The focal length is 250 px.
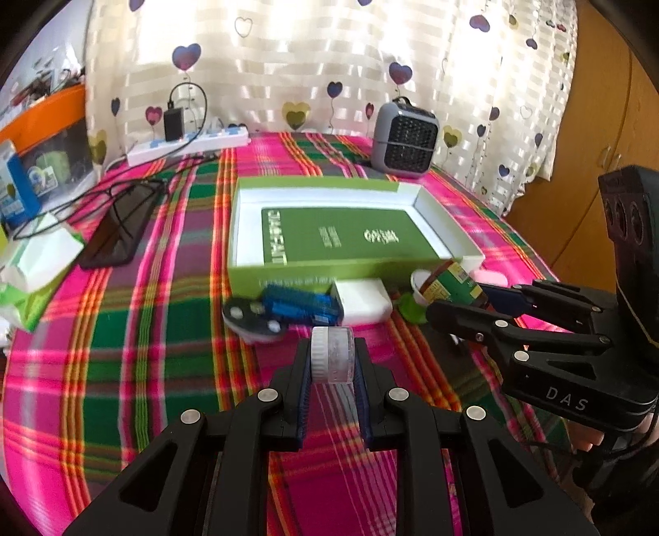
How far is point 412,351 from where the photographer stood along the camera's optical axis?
0.182 meters

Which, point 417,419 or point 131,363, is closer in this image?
point 417,419

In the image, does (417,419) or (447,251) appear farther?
(447,251)

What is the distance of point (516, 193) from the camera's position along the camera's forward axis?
0.788 meters

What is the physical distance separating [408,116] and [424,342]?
34.6 centimetres

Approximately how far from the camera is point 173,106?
1.122 feet

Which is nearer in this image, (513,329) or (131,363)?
(513,329)

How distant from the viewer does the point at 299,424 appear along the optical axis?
71mm

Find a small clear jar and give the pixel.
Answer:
(333, 361)

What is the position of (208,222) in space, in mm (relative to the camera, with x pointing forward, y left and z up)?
(249, 131, 63)

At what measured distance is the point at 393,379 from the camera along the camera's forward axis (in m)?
0.088

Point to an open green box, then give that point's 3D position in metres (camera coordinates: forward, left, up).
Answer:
(288, 276), at (0.179, 0.029, 0.003)

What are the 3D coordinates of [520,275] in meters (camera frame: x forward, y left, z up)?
(0.282, -0.268, 0.007)

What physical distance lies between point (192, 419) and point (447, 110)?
2.779 feet

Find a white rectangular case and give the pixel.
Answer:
[363, 300]

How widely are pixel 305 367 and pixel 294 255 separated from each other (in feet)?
0.473

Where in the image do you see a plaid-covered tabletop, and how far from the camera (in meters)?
[123,351], 0.138 meters

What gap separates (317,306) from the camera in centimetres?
17.2

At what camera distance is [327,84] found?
0.461 meters

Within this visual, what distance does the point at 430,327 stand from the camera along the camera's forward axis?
0.652ft

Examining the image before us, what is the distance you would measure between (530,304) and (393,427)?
0.128 metres

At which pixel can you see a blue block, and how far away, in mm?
(300, 307), 170 mm
